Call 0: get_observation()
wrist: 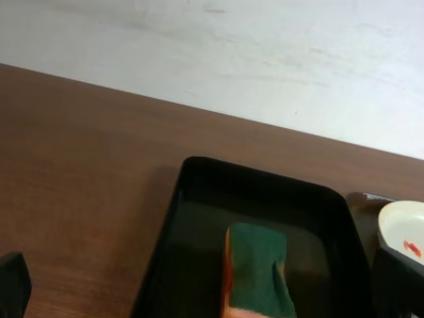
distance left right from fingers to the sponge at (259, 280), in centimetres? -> 4.6 centimetres right, roughly.
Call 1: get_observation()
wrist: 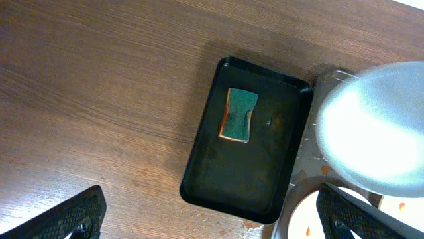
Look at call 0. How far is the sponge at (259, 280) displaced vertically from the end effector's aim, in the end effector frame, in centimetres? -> The sponge at (259, 280) is 14.8 centimetres down.
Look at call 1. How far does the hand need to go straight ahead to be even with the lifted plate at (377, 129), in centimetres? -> 18.7 centimetres in the pointing direction.
